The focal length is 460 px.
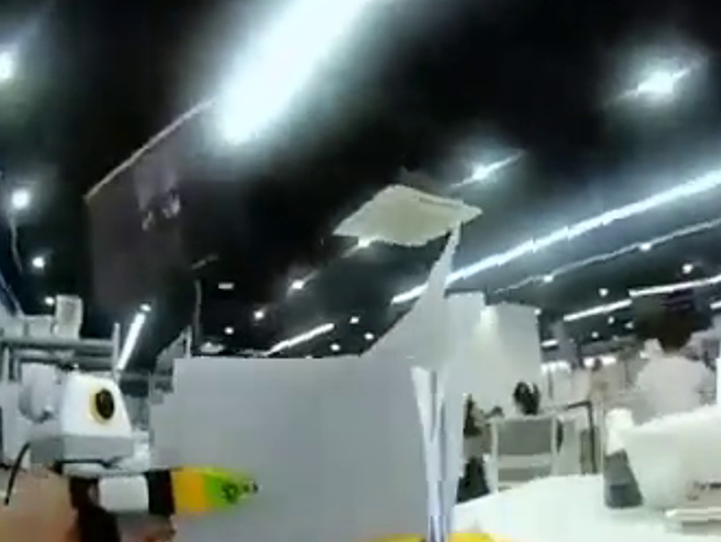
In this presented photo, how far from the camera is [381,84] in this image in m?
2.551

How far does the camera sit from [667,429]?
536mm

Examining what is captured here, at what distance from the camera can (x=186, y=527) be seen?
248mm

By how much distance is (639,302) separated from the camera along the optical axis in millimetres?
2590

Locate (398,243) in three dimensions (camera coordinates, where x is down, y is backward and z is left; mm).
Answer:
(-244, -4077, -335)

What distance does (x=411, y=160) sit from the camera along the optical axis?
323.0 centimetres

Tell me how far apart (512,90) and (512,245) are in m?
2.083

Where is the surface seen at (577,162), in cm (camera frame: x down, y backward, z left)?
(-87.6, -319.0, -162.7)

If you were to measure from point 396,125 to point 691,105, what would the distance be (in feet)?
6.899

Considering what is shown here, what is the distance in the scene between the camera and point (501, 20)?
2.110 meters

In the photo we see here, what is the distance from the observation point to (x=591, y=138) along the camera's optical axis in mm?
2935

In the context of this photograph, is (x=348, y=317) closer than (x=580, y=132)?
No

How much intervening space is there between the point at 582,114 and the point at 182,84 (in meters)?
2.525

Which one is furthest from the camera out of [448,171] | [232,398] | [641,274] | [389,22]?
[641,274]

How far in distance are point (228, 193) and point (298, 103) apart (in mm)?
2024

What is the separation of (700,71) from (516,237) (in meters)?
2.399

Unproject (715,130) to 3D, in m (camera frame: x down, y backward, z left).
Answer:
(-1.203, -2.638, -2.629)

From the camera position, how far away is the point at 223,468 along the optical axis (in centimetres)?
24.9

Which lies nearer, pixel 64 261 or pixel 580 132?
pixel 580 132

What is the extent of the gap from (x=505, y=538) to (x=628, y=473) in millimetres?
246

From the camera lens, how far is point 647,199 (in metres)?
3.406

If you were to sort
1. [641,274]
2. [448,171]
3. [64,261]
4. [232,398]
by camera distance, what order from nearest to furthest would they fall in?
[232,398] < [448,171] < [64,261] < [641,274]

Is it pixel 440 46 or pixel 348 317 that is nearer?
pixel 440 46
